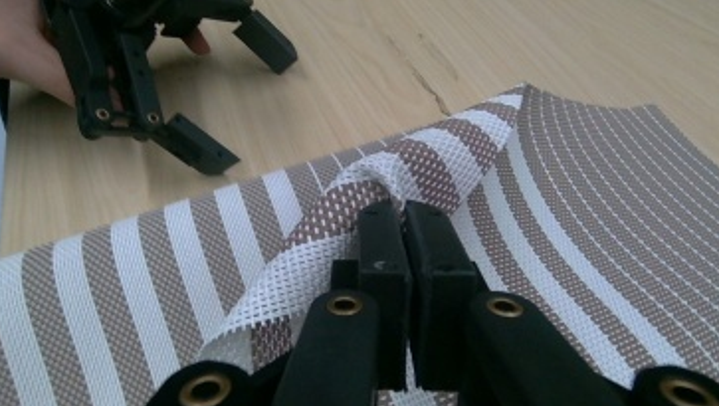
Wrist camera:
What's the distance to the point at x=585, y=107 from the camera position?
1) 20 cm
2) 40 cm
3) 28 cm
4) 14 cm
3
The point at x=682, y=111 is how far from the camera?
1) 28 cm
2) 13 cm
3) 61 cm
1
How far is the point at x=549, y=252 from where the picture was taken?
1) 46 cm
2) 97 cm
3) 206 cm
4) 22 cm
4
